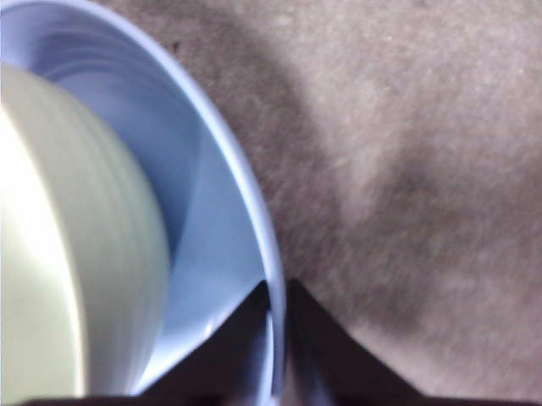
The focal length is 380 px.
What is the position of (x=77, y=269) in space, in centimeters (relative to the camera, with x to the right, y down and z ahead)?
(-4.5, 1.5, 8.6)

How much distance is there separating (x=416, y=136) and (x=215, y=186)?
0.059 m

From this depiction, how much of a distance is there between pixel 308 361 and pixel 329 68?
0.246 ft

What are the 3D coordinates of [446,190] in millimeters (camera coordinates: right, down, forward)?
(42, -3, 95)

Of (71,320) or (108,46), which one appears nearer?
(71,320)

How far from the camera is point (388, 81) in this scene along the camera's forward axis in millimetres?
98

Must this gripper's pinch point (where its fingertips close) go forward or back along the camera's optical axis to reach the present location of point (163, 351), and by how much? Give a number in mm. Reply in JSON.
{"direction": "forward", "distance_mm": 19}

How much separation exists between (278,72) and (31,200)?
0.235 feet

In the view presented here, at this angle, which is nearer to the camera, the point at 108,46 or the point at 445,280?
the point at 445,280

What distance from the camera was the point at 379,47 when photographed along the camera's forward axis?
0.319ft

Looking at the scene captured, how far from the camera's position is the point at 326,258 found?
0.374 feet

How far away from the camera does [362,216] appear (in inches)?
4.19

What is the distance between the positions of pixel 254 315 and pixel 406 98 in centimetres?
6.7

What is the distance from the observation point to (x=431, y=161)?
0.314ft

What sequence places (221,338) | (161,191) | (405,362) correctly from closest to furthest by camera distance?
(221,338) → (405,362) → (161,191)

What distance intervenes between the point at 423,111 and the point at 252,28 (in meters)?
0.055

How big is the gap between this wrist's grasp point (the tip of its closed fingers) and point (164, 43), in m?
0.091

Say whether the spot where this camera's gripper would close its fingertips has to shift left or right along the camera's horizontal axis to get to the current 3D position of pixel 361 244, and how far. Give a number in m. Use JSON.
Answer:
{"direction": "right", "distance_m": 0.023}

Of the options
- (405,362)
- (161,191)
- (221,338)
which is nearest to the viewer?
(221,338)

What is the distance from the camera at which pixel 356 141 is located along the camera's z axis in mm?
104

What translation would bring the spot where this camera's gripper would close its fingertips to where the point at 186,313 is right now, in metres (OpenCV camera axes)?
(-0.033, 0.009, 0.010)

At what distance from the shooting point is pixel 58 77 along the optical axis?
0.137 m

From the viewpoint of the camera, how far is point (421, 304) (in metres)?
0.103

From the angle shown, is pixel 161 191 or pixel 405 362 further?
pixel 161 191

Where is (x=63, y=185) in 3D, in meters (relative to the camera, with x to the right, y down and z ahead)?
(-0.050, -0.004, 0.089)

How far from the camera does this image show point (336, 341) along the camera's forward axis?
0.083m

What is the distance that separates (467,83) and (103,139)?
0.097 metres
